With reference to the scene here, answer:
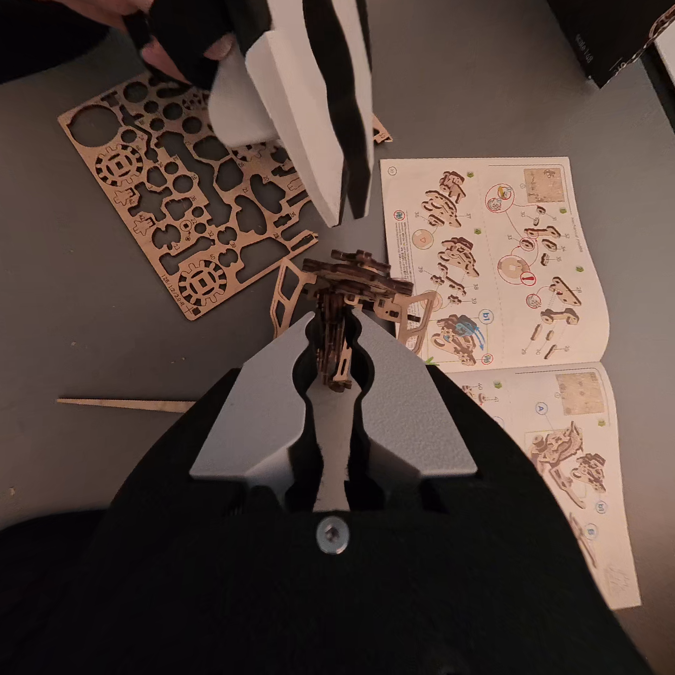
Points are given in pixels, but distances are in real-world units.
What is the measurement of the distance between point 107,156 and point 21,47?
0.085m

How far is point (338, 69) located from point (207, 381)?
6.99 inches

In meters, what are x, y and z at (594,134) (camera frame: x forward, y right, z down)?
(0.212, 0.192, -0.151)

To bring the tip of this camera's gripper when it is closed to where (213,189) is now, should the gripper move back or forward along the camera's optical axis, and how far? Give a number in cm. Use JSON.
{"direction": "forward", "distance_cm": 3.8}

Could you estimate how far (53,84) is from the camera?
192 mm

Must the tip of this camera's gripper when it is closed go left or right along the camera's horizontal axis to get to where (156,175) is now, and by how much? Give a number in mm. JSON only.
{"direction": "left", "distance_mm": 120}

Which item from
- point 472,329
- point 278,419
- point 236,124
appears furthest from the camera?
point 472,329

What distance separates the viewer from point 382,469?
0.070 metres

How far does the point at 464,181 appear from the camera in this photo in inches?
7.95

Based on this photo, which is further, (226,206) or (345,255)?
(226,206)

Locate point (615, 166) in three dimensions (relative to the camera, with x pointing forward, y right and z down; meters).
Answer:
(0.210, 0.206, -0.126)

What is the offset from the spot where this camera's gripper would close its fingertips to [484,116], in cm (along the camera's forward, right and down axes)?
(5.5, 11.0, -14.9)

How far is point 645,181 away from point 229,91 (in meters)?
0.289

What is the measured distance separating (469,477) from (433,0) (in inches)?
12.91

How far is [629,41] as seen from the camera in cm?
18.6

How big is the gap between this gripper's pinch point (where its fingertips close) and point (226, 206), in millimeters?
111

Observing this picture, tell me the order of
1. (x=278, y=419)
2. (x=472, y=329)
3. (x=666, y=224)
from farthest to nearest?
(x=666, y=224), (x=472, y=329), (x=278, y=419)

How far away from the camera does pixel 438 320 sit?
18.4cm

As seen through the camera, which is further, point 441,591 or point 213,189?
point 213,189

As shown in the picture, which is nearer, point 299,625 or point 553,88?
point 299,625

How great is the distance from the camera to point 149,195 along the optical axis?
18.8cm

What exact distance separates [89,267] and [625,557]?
0.389m

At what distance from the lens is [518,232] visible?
0.199 metres

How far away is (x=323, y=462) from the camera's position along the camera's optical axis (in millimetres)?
178

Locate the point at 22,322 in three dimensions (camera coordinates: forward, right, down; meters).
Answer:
(0.176, -0.195, -0.009)

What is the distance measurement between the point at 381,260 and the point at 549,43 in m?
0.219

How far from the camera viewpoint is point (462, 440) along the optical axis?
0.071 metres
